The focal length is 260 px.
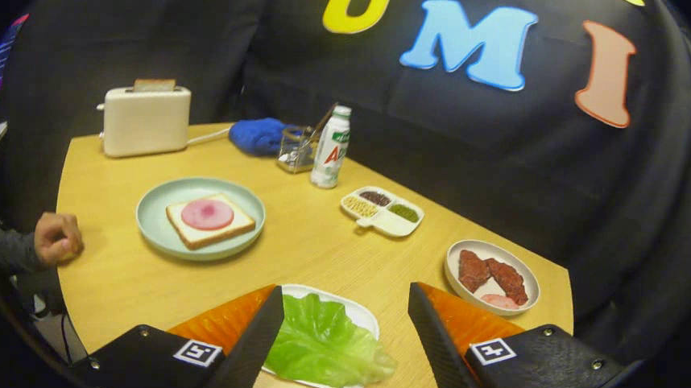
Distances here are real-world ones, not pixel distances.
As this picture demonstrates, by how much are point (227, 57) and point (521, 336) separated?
140.3cm

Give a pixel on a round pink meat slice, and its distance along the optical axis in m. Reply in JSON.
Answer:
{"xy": [207, 212], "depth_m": 0.341}

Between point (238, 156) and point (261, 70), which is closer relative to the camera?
point (238, 156)

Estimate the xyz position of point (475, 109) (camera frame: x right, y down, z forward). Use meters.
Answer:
(0.319, -0.235, 0.562)

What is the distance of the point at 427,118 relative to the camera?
0.645 metres

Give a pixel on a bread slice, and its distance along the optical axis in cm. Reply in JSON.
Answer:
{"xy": [155, 84], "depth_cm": 47.1}

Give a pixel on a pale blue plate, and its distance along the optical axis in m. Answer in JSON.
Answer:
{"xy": [159, 226], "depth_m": 0.297}

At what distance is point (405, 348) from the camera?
233mm

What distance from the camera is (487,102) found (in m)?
0.538

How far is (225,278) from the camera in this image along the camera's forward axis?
264 millimetres

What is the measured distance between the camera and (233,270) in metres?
0.281

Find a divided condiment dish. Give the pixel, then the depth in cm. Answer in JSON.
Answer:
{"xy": [382, 210], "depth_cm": 50.3}

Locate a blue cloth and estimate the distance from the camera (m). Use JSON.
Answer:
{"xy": [258, 134], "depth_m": 0.632}

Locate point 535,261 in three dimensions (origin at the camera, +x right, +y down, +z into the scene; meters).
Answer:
(0.427, 0.180, 0.467)

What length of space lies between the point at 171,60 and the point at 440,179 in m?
1.206

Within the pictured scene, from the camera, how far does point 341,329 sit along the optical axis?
22.1 cm

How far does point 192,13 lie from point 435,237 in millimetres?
1346

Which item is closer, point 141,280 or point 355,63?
point 141,280

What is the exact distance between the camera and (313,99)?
0.866m

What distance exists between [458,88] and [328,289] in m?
0.598

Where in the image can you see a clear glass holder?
(298, 148)

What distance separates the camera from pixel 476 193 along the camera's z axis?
2.014ft

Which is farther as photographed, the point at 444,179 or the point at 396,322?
the point at 444,179
